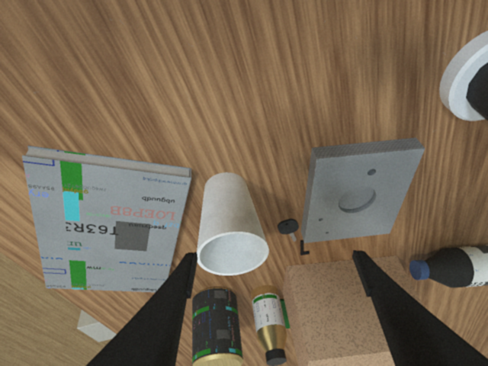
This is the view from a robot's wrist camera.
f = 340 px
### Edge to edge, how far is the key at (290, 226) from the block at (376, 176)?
5 millimeters.

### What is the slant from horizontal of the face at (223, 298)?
90°.

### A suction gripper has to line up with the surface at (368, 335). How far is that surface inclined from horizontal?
90°.

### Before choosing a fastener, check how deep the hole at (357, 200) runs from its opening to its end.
7 millimeters.

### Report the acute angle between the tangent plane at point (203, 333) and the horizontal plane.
90°.

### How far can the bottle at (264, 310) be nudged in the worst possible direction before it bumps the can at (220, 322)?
25 millimeters.

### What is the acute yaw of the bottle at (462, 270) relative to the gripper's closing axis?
5°.

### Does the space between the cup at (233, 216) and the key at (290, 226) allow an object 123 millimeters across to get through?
No.

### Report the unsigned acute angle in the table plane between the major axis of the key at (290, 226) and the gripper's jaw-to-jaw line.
71°.

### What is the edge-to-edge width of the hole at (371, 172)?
10 millimeters.

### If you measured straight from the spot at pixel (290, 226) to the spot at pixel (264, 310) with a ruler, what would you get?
162 millimeters.

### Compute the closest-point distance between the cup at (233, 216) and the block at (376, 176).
72 millimeters.

